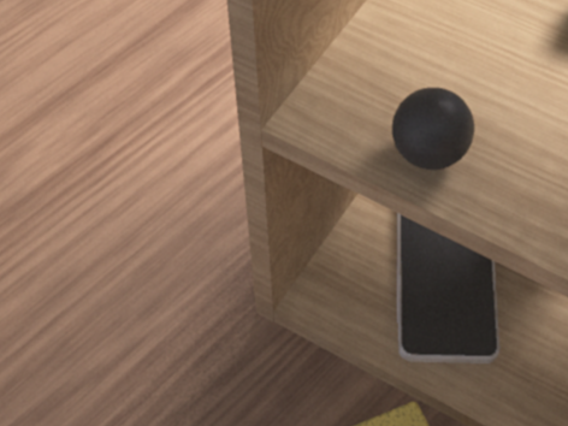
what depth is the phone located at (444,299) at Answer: 29.7 inches
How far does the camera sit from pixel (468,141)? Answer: 21.8 inches
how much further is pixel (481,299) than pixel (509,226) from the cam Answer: 7.8 inches
